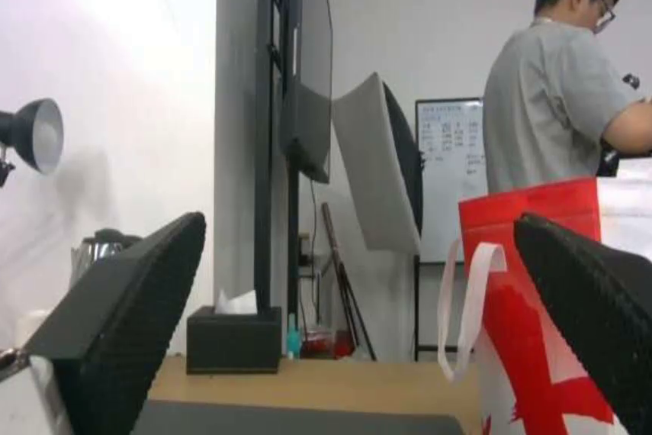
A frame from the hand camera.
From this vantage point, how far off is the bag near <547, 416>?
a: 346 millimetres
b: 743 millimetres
a: 346 millimetres
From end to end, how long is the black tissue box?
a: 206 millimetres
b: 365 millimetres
a: 206 millimetres
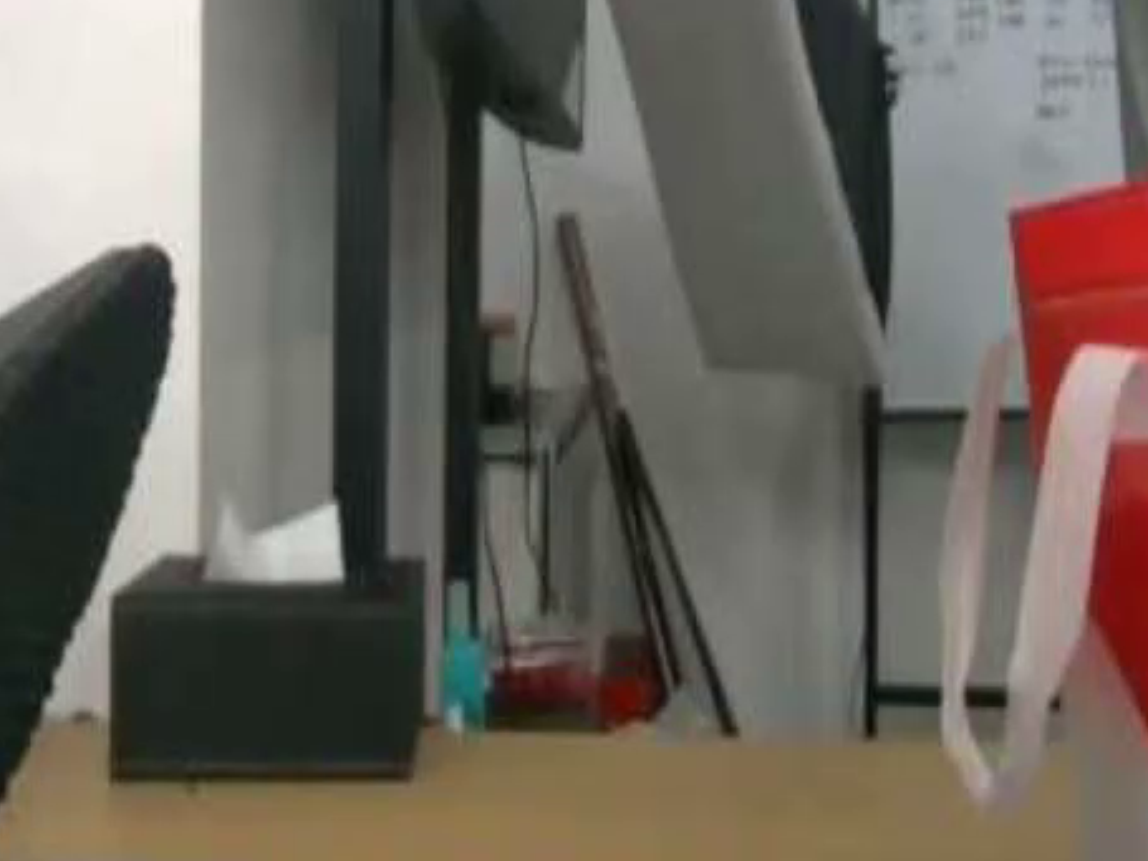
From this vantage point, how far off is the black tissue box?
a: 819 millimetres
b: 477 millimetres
a: 819 millimetres
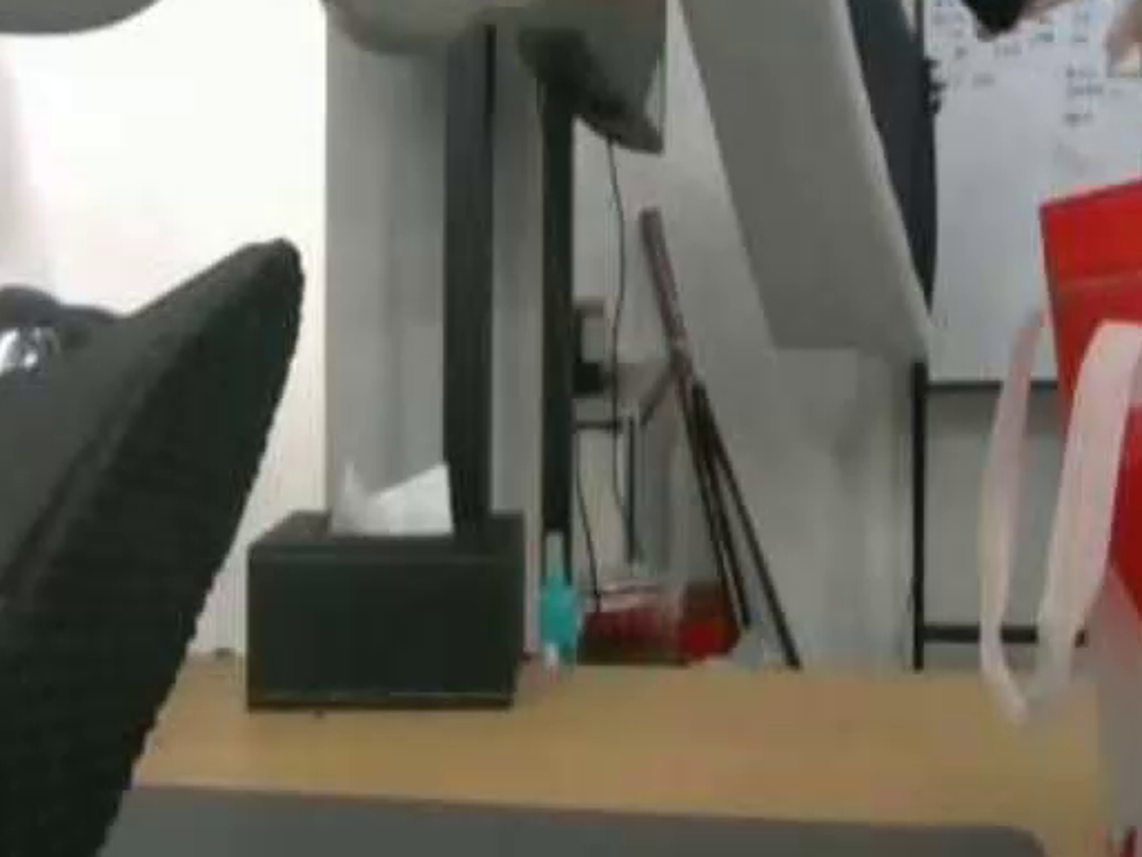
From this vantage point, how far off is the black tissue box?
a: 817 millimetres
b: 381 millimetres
a: 817 millimetres
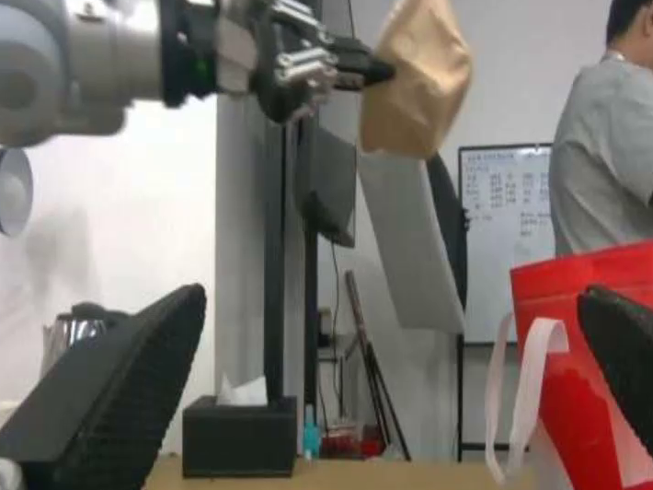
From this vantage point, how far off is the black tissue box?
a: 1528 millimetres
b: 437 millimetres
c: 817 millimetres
c: 817 millimetres
